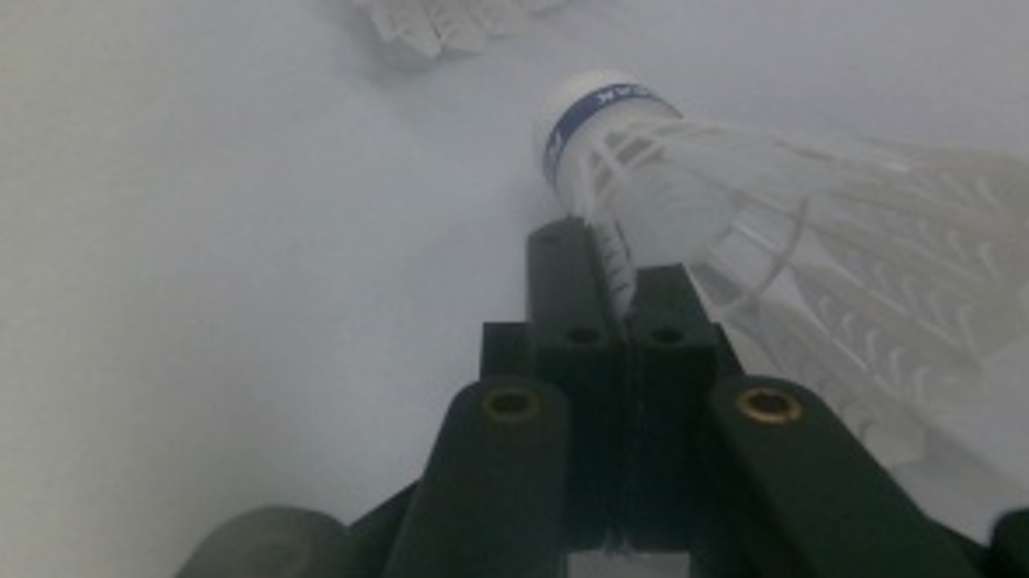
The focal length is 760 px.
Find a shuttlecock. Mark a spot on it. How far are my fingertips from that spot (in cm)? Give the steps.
Where the fingertips would meet: at (583, 278), depth ≈ 11.2 cm
Shuttlecock: at (813, 243), depth ≈ 10.9 cm
Ahead = object depth − fingertip depth = 10.9 − 11.2 = -0.3 cm
Right of the fingertips ≈ 3.3 cm
Down from the fingertips ≈ -0.5 cm
Distance = √(ahead² + right² + down²) = √((-0.3)² + 3.3² + (-0.5)²) = 3.4 cm
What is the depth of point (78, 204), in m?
0.167
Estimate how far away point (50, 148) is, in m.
0.178
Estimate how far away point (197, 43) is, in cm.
19.5
